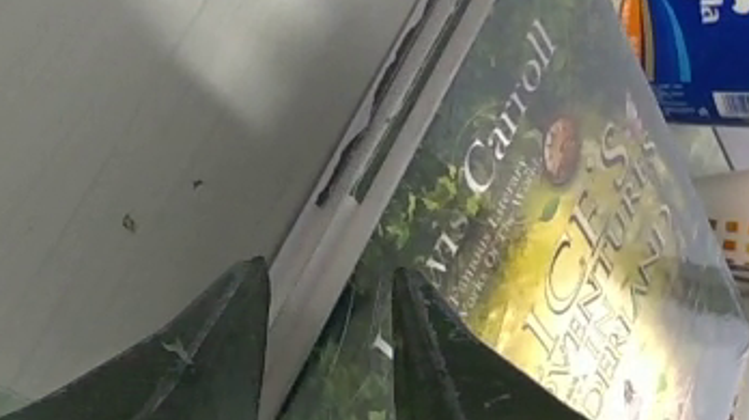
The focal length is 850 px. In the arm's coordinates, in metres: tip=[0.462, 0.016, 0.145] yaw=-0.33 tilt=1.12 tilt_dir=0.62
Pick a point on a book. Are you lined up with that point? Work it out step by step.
Book: at (547, 210)
Going straight down, the gripper lands at: (321, 283)
Gap right in the picture ≈ 0.069 m
Gap up in the picture ≈ 0.009 m
Picture right, in the arm's axes = (cos(yaw), sin(yaw)) = (cos(-0.33), sin(-0.33)) = (0.946, -0.324)
Picture up, in the arm's axes = (-sin(yaw), cos(yaw)) = (0.324, 0.946)
Move = gap right · picture right + gap up · picture up = 0.069 · (0.946, -0.324) + 0.009 · (0.324, 0.946) = (0.068, -0.014) m
Target = tip + move = (0.462, 0.016) + (0.068, -0.014) = (0.530, 0.002) m
Distance to move = √(0.068² + (-0.014)²) = 0.069 m
Lined up (within 0.02 m)? 0.069 ≥ 0.02, so no
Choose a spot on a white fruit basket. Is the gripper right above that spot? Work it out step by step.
White fruit basket: at (743, 201)
Going straight down, the gripper lands at: (321, 283)
Gap right in the picture ≈ 0.385 m
Gap up in the picture ≈ -0.009 m (measured parallel to the ground, though from here the point appears above the landing spot)
Picture right, in the arm's axes = (cos(yaw), sin(yaw)) = (cos(-0.33), sin(-0.33)) = (0.946, -0.324)
Picture up, in the arm's axes = (-sin(yaw), cos(yaw)) = (0.324, 0.946)
Move = gap right · picture right + gap up · picture up = 0.385 · (0.946, -0.324) + (-0.009) · (0.324, 0.946) = (0.361, -0.133) m
Target = tip + move = (0.462, 0.016) + (0.361, -0.133) = (0.823, -0.117) m
Distance to move = √(0.361² + (-0.133)²) = 0.385 m
Lined up (within 0.02 m)? 0.385 ≥ 0.02, so no
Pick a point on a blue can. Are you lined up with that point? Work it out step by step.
Blue can: at (711, 33)
Going straight down, the gripper lands at: (321, 283)
Gap right in the picture ≈ 0.381 m
Gap up in the picture ≈ 0.085 m
Picture right, in the arm's axes = (cos(yaw), sin(yaw)) = (cos(-0.33), sin(-0.33)) = (0.946, -0.324)
Picture up, in the arm's axes = (-sin(yaw), cos(yaw)) = (0.324, 0.946)
Move = gap right · picture right + gap up · picture up = 0.381 · (0.946, -0.324) + 0.085 · (0.324, 0.946) = (0.388, -0.043) m
Target = tip + move = (0.462, 0.016) + (0.388, -0.043) = (0.850, -0.027) m
Distance to move = √(0.388² + (-0.043)²) = 0.390 m
Lined up (within 0.02 m)? 0.390 ≥ 0.02, so no
